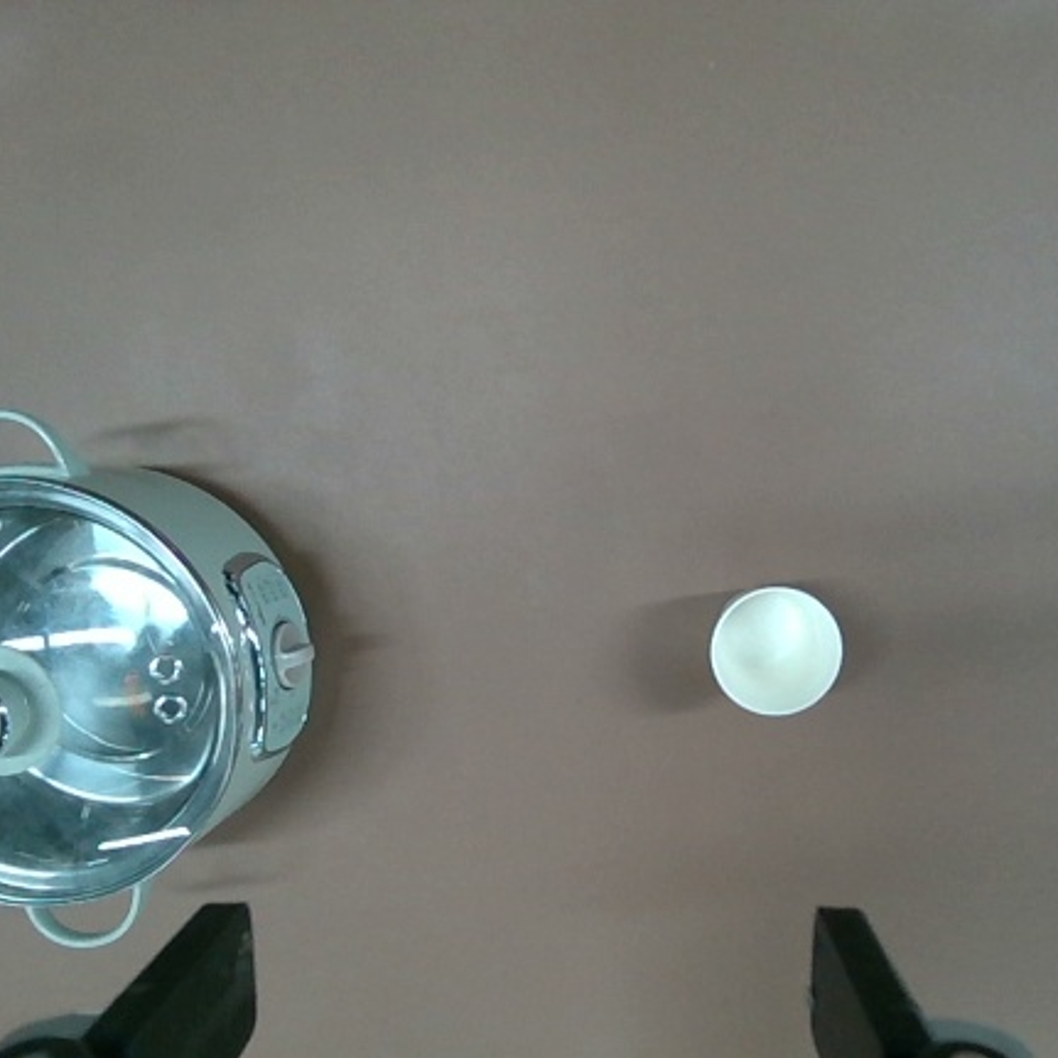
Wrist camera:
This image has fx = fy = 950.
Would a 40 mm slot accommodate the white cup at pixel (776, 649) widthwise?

No

